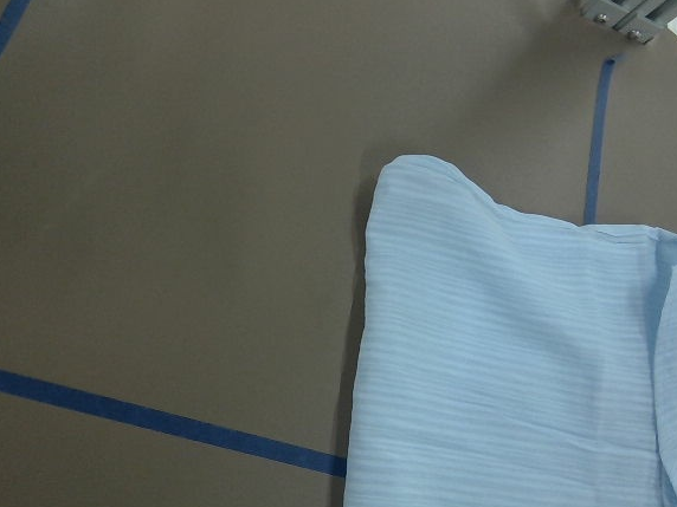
(1) Which one's nearer, the surface at (561, 218) or the surface at (496, 415)? Answer in JSON.
Solution: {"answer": "surface at (496, 415)"}
(2) how far is the surface at (497, 71) from the surface at (474, 50) in real life
(Unit: inches) Answer in JSON.
Solution: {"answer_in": 0.9}
(3) In this image, which is closer: the surface at (474, 253) or the surface at (676, 5)? Answer in JSON.
Solution: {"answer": "surface at (474, 253)"}
(4) The surface at (107, 323) or the surface at (474, 50), farther from camera? Answer in JSON.
Solution: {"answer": "surface at (474, 50)"}
(5) How far from the camera would you say the surface at (497, 71) is, in inches? Answer in JSON.
Solution: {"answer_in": 15.8}
